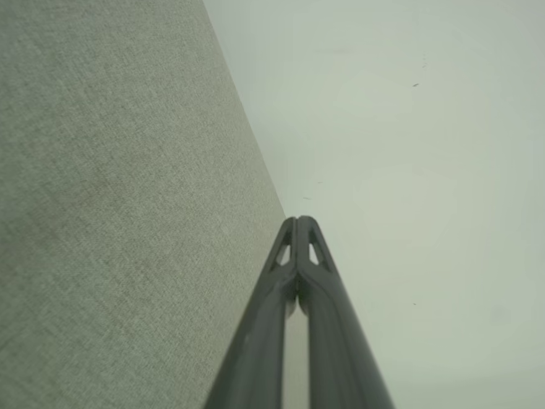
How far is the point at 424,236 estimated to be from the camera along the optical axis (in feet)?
2.10

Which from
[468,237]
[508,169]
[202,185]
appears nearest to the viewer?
[202,185]

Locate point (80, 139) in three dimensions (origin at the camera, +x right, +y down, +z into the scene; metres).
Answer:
(-0.099, -0.034, 0.161)

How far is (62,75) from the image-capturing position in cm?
15.6

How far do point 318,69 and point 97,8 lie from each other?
375 mm

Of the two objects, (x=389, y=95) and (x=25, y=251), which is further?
(x=389, y=95)

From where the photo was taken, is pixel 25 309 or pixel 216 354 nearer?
pixel 25 309

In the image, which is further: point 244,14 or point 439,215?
point 439,215

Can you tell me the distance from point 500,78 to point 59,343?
0.62 metres

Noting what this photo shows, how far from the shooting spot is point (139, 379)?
0.569 feet

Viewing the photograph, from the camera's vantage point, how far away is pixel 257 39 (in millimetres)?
485

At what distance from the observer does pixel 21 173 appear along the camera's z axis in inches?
5.21

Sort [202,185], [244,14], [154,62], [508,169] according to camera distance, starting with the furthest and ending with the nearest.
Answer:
[508,169] > [244,14] > [202,185] > [154,62]

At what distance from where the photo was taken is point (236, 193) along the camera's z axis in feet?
1.11

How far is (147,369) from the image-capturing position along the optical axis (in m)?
0.18

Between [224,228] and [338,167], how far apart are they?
1.176ft

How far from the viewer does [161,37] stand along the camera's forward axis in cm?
25.4

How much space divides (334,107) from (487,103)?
25.8 cm

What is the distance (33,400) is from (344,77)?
0.52m

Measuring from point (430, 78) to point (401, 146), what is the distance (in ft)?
0.41

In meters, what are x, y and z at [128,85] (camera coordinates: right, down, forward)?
(-0.094, -0.078, 0.200)

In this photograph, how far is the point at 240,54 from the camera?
502 millimetres

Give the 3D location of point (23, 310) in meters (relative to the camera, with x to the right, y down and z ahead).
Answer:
(-0.101, 0.043, 0.128)
